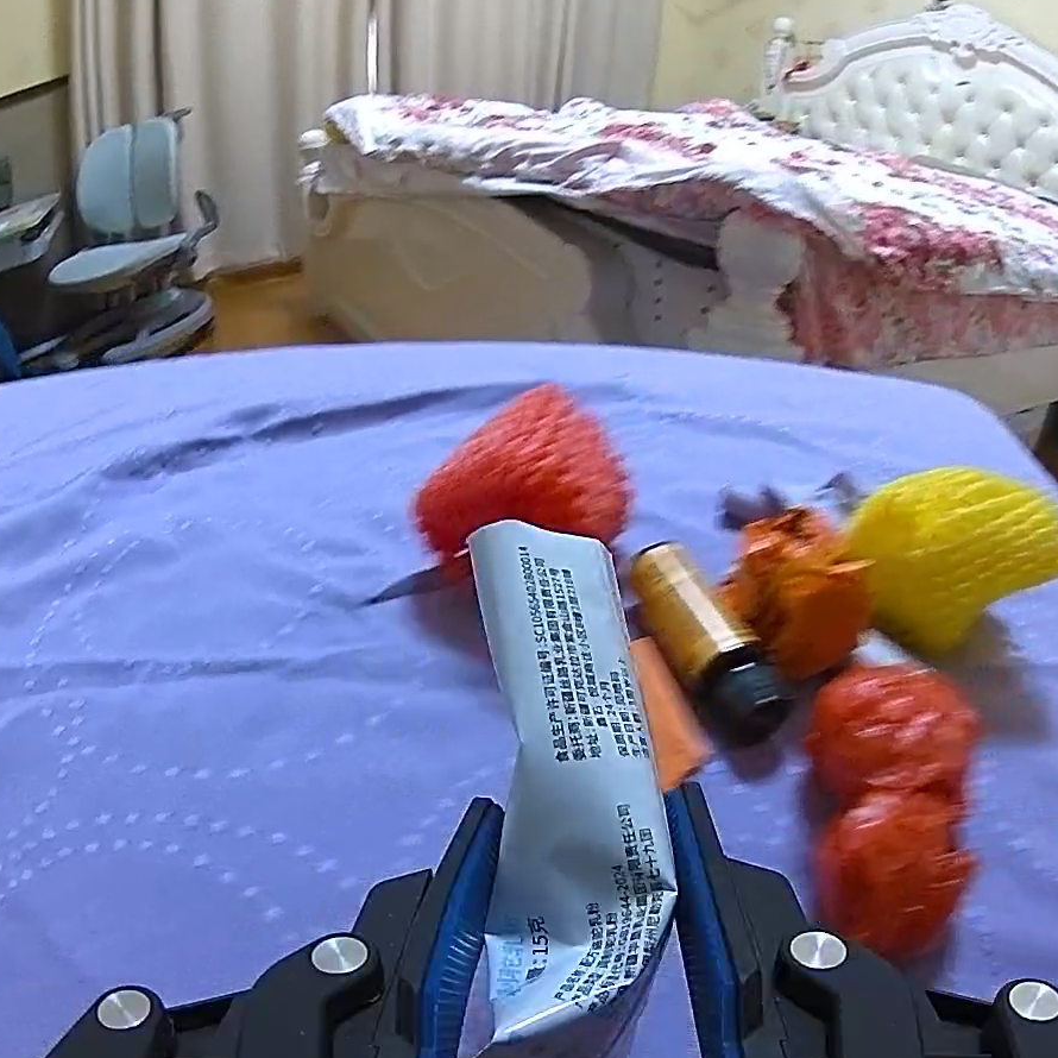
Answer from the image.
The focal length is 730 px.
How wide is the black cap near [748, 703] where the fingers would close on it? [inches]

I'd say 0.9 in.

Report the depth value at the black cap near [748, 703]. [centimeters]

19.7 cm or so.

